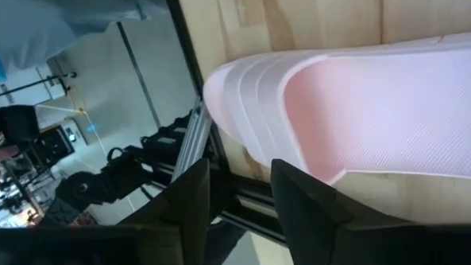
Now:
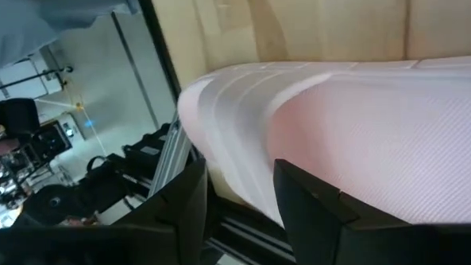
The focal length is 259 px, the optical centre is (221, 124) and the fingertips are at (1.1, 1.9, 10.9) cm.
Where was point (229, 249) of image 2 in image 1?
[247, 222]
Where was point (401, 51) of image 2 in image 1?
[378, 38]
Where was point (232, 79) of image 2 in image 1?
[251, 63]
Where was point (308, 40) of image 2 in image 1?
[311, 33]
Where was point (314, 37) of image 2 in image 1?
[315, 31]
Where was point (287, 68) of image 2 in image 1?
[295, 53]
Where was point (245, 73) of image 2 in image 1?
[261, 59]
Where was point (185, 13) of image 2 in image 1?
[210, 13]
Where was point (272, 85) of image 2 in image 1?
[283, 64]
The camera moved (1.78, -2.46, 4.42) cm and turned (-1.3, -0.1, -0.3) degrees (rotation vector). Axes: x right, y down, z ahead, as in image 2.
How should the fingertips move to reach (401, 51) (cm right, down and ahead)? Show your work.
Match in image 1: (378, 38)
Lens distortion: small
Corrected for the turn = (378, 38) rotated by (1.3, 0.1, 0.3) degrees = (380, 32)
Parallax in x = 380 − 401 = -21 px
Pixels from centre = 380 − 221 = 159 px
Depth = (focal length × move right − pixels from centre × move ahead) / parallax = (259 × 1.78 − 159 × 4.42) / (-21) = (461.02 − 702.78) / (-21) = -241.76 / (-21) = 11.5 cm
Right of the camera = (x − centre x) × depth / focal length = (401 − 221) × 11.5 / 259 = 8.0 cm
Down from the camera = (y − centre y) × depth / focal length = (51 − 124) × 11.5 / 259 = -3.2 cm
Offset = (right, down, depth) − fingertips = (8.0, -3.2, 11.5) − (1.1, 1.9, 10.9) = (6.9, -5.1, 0.6) cm
Is that point where the fingertips would close? no
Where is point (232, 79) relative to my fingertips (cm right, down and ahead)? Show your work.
Match in image 1: (251, 63)
Lens distortion: small
Corrected for the turn = (251, 63) rotated by (1.3, 0.1, 0.3) degrees = (252, 57)
Parallax in y = 57 − 79 = -22 px
Pixels from centre = 57 − 124 = -67 px
Depth = (focal length × move down − pixels from centre × move ahead) / parallax = (259 × (-2.46) − (-67) × 4.42) / (-22) = (-637.14 − (-296.14)) / (-22) = -341 / (-22) = 15.5 cm
Right of the camera = (x − centre x) × depth / focal length = (232 − 221) × 15.5 / 259 = 0.7 cm
Down from the camera = (y − centre y) × depth / focal length = (79 − 124) × 15.5 / 259 = -2.7 cm
Offset = (right, down, depth) − fingertips = (0.7, -2.7, 15.5) − (1.1, 1.9, 10.9) = (-0.4, -4.6, 4.6) cm
Is that point where the fingertips would close? no
